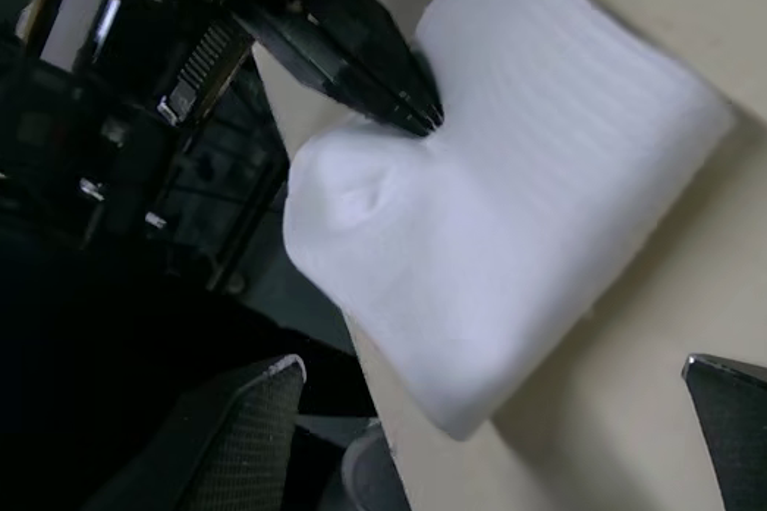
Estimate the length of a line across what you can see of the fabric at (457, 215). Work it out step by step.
Real size ~ 9.2 cm
Opposite edges: (364, 329), (615, 22)
Size in pixels = sqrt((615 - 364)**2 + (329 - 22)**2) = 397 px
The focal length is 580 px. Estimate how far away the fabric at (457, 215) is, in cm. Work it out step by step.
Distance = focal length * real size / size in pixels = 580 * 9.2 / 397 = 13.4 cm
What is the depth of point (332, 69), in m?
0.161
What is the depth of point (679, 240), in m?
0.111
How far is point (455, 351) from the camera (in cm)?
12.9
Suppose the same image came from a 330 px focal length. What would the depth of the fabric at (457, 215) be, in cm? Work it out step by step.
Distance = focal length * real size / size in pixels = 330 * 9.2 / 397 = 7.6 cm
